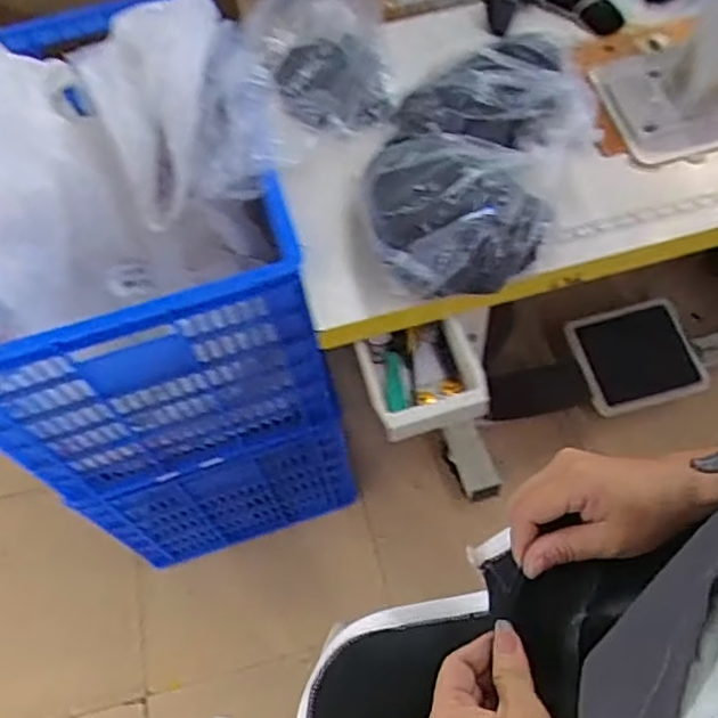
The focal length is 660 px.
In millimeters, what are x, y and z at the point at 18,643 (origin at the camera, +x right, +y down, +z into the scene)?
(-725, 606, 1411)

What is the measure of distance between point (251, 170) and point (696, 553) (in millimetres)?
668

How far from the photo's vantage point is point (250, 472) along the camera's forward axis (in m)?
1.15

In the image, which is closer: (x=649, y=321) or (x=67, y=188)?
(x=67, y=188)

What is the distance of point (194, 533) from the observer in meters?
1.26

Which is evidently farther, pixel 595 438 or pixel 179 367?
pixel 595 438

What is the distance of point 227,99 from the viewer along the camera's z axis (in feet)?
2.65

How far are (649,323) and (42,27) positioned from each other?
4.025 ft

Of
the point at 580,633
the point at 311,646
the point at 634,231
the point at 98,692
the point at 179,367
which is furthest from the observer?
the point at 98,692

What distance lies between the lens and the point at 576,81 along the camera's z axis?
0.77 m

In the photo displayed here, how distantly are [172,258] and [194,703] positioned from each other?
816 mm

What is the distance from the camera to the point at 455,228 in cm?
65.1

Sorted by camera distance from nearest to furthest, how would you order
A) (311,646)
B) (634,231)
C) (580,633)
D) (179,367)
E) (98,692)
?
(580,633), (634,231), (179,367), (311,646), (98,692)

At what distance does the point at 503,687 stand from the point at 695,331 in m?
1.33

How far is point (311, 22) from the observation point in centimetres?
87.7

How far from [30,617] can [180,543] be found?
17.55 inches

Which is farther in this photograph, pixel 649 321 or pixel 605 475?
pixel 649 321

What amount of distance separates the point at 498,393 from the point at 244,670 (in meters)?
0.72

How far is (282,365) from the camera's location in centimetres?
92.2

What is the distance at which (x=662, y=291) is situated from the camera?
1418 millimetres

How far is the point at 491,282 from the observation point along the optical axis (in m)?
0.73

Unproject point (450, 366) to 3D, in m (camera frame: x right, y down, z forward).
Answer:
(0.114, 0.009, 0.823)

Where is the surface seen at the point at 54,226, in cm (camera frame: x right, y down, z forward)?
(-38.1, -16.6, 82.8)
